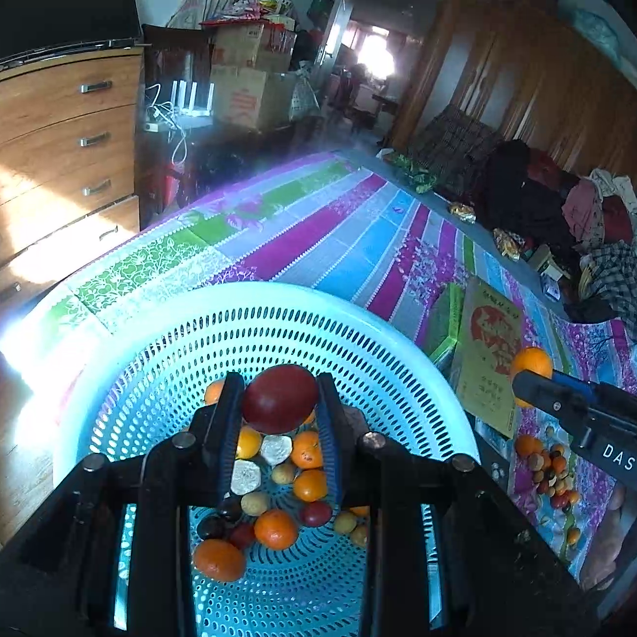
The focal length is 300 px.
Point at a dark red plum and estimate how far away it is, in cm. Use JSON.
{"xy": [280, 398], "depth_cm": 10.8}
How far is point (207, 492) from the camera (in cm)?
6.5
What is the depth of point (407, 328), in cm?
48.8
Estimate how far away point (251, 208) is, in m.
0.585
